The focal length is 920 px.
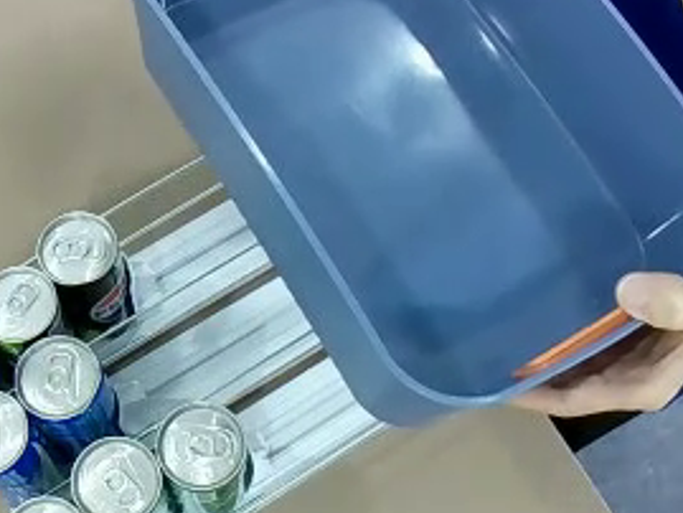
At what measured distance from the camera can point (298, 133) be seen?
1.575ft

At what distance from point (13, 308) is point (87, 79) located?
0.290 meters

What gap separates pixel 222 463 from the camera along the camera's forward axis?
501 millimetres

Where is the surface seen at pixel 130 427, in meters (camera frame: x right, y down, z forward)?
(-0.151, 0.122, 0.639)

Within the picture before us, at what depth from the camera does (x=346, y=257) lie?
1.495 feet

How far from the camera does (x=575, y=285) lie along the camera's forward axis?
18.20 inches

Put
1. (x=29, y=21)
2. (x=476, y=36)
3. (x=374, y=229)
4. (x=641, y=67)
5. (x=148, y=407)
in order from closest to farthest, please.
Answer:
(x=641, y=67)
(x=374, y=229)
(x=476, y=36)
(x=148, y=407)
(x=29, y=21)

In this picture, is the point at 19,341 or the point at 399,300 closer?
the point at 399,300

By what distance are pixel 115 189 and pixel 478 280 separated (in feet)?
1.212

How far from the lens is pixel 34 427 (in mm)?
522

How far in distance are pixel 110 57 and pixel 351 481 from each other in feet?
1.372

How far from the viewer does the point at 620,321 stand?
1.268ft

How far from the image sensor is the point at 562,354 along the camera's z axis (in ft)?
1.244

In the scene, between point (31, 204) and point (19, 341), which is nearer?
point (19, 341)

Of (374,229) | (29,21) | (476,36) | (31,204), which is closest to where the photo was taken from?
(374,229)

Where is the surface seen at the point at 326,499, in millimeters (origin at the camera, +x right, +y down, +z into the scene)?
(-9, 172, 638)

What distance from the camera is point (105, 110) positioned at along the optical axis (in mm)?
753

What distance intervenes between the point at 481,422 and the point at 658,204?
271mm

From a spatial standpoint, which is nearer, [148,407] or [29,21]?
[148,407]

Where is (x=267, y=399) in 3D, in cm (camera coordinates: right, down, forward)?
(-5.3, 10.4, 65.7)

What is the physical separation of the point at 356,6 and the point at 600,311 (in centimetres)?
21.6

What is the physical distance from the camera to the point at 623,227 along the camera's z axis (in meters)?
0.475

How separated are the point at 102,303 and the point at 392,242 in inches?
9.01
